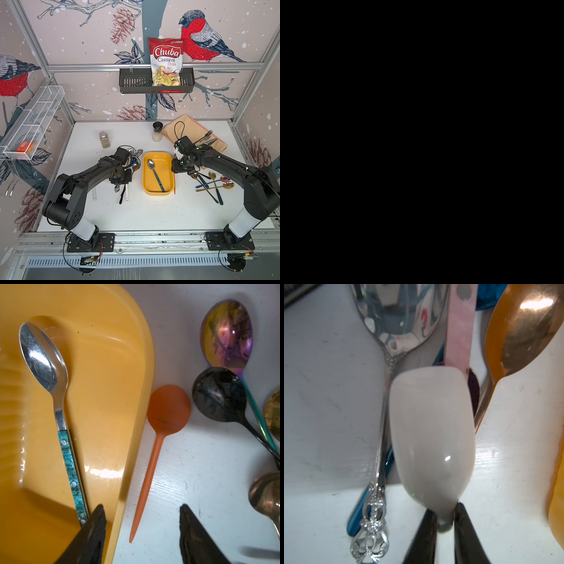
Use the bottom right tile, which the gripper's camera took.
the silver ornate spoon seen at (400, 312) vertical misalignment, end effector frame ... up: 98 millimetres
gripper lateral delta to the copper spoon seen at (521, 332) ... right: 42 millimetres
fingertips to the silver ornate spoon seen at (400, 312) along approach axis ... 30 millimetres
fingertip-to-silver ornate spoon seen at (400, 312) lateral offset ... left: 22 millimetres
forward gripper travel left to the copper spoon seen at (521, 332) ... 33 millimetres
